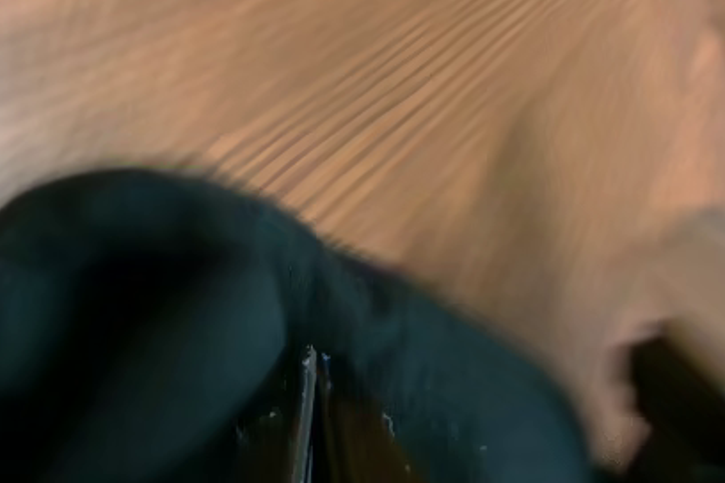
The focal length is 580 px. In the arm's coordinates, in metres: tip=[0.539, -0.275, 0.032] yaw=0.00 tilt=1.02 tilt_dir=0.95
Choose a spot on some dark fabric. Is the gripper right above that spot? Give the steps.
Dark fabric: pixel (89, 348)
Where the gripper would land: (197, 368)
Gap right in the picture: about -0.024 m
Gap up in the picture: about 0.003 m
Picture right, in the arm's axes = (cos(yaw), sin(yaw)) = (cos(0.00), sin(0.00)) = (1.000, 0.000)
Picture up, in the arm's axes = (-sin(yaw), cos(yaw)) = (0.000, 1.000)
Move = gap right * picture right + gap up * picture up = -0.024 * (1.000, 0.000) + 0.003 * (0.000, 1.000) = (-0.024, 0.003) m
Target = tip + move = (0.539, -0.275) + (-0.024, 0.003) = (0.515, -0.272) m
Length of the move = sqrt((-0.024)^2 + 0.003^2) = 0.024 m
Lined up (within 0.02 m)? 0.024 >= 0.02, so no
